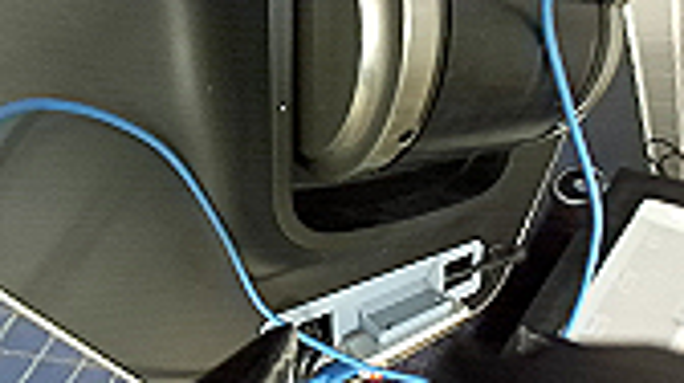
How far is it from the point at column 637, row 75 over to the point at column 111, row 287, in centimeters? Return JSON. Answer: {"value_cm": 158}
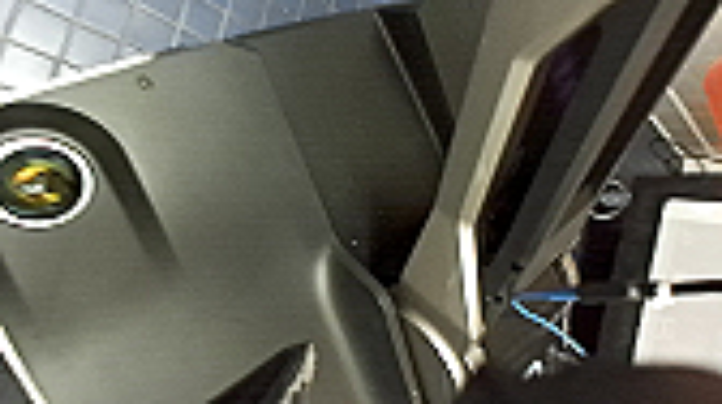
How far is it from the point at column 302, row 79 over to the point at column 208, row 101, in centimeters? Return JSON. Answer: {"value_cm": 12}
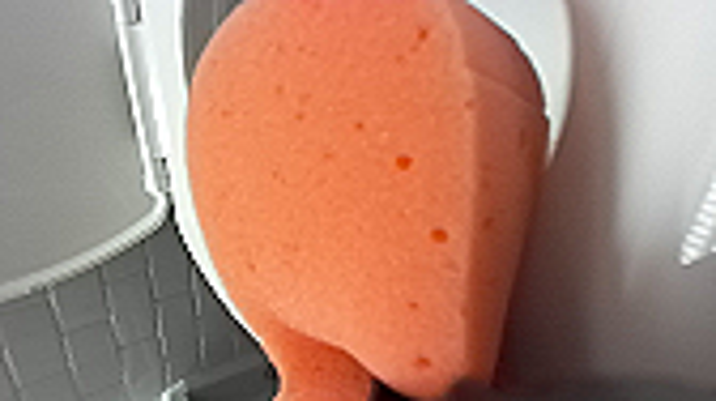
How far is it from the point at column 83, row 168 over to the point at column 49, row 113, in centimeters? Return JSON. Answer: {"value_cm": 6}
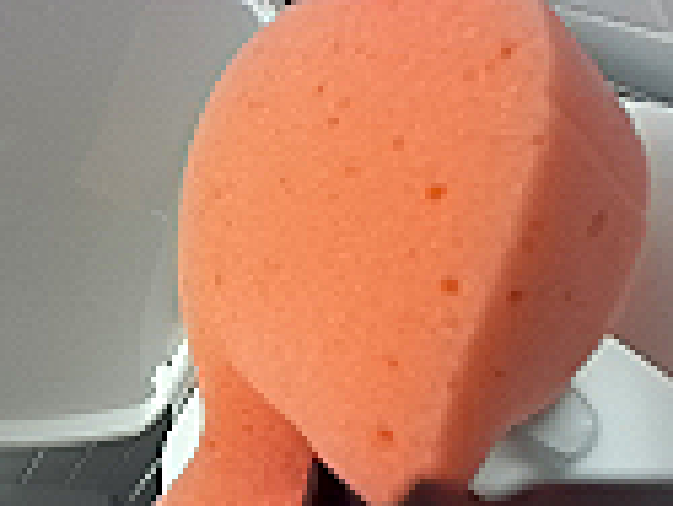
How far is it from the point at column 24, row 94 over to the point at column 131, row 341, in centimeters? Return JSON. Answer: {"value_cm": 18}
